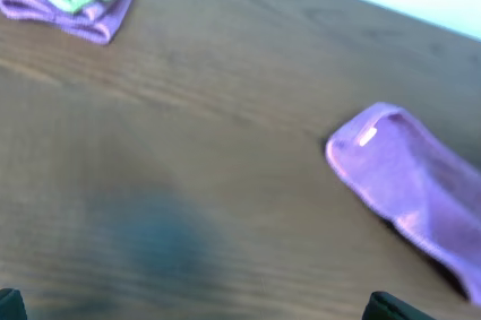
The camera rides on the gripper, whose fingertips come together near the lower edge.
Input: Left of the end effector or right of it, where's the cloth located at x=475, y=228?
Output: Right, judging by the image.
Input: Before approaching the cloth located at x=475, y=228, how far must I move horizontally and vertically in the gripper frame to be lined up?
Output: Shift 0.275 metres right and 0.125 metres down.
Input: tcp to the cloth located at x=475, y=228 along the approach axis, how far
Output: About 0.223 metres.
